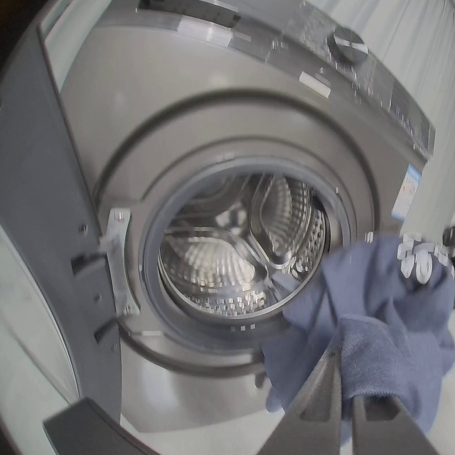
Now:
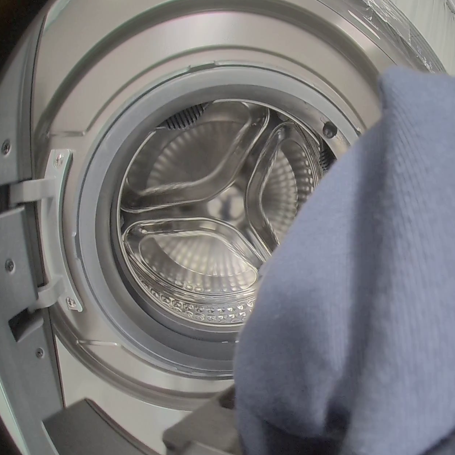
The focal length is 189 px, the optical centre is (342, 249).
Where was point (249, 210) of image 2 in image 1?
[250, 221]
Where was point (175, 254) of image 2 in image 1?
[188, 256]
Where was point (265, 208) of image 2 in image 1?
[264, 216]
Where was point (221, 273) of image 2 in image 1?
[225, 272]
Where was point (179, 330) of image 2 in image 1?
[203, 322]
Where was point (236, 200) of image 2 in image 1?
[240, 212]
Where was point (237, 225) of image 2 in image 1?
[240, 232]
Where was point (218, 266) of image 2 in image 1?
[223, 266]
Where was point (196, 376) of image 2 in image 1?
[216, 354]
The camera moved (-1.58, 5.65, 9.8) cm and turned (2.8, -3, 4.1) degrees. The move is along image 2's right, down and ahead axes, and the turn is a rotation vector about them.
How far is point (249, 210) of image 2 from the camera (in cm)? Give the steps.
Match in image 1: (250, 221)
Lens distortion: too large to triangulate
Depth ≈ 40.4 cm
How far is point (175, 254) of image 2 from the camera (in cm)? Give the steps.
Match in image 1: (188, 256)
Lens distortion: too large to triangulate
Depth ≈ 32.7 cm
